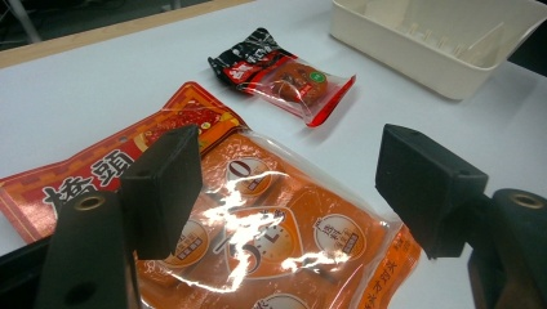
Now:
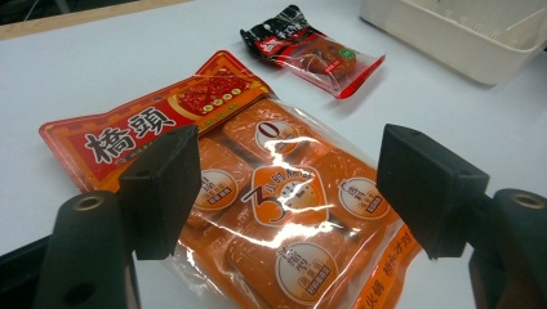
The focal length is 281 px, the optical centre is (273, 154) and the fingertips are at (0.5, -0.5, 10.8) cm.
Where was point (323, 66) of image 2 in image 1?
[293, 92]
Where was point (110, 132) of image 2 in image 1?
[71, 182]
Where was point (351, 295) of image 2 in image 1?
out of view
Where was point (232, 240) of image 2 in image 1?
[205, 298]
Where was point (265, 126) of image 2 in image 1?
[236, 165]
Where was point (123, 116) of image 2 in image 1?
[85, 162]
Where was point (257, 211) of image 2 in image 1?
[230, 263]
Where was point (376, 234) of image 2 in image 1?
[353, 276]
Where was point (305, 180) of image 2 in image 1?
[279, 223]
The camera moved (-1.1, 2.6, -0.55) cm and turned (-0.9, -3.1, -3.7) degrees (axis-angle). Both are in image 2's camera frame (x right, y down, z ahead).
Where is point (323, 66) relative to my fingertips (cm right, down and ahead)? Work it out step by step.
Same point in image 1: (293, 92)
Lens distortion: small
Corrected for the turn = (293, 92) rotated by (0.9, 3.1, 3.7) degrees = (313, 89)
Disparity in y = 89 - 66 = 23 px
Pixels from centre = 89 - 154 = -65 px
Depth = (focal length * move down - pixels from centre * move ahead) / disparity = (281 * 2.6 - (-65) * (-0.55)) / 23 = (730.6 - 35.75) / 23 = 694.85 / 23 = 30.2 cm
Right of the camera = (x - centre x) * depth / focal length = (323 - 273) * 30.2 / 281 = 5.4 cm
Down from the camera = (y - centre y) * depth / focal length = (66 - 154) * 30.2 / 281 = -9.5 cm
From the fingertips = (right, down, depth) - fingertips = (5.4, -9.5, 30.2) - (0.5, -0.5, 10.8) = (4.9, -9.0, 19.4) cm
Between the fingers? no
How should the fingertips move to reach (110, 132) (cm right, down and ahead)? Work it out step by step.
Same point in image 1: (71, 182)
Lens distortion: small
Corrected for the turn = (71, 182) rotated by (0.9, 3.1, 3.7) degrees = (92, 165)
Disparity in y = 165 - 132 = 33 px
Pixels from centre = 165 - 154 = 11 px
Depth = (focal length * move down - pixels from centre * move ahead) / disparity = (281 * 2.6 - 11 * (-0.55)) / 33 = (730.6 - (-6.05)) / 33 = 736.65 / 33 = 22.3 cm
Right of the camera ~ -13.1 cm
Down from the camera ~ -1.8 cm
From the fingertips = (right, down, depth) - fingertips = (-13.1, -1.8, 22.3) - (0.5, -0.5, 10.8) = (-13.6, -1.3, 11.5) cm
Between the fingers? no
